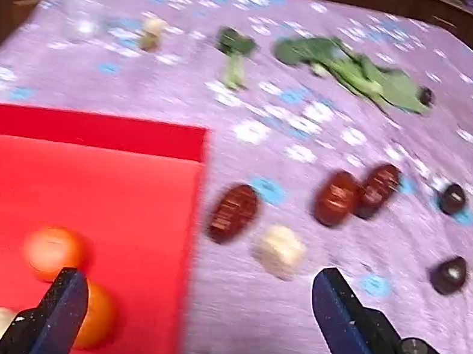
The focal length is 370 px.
If you covered the right half of this photo with your hand, would most of the red tray near (117, 180) still be visible?
1. no
2. yes

2

Which half of the picture (left or right) would you mask so that the part of the red tray near (117, 180) disappears?
1. right
2. left

2

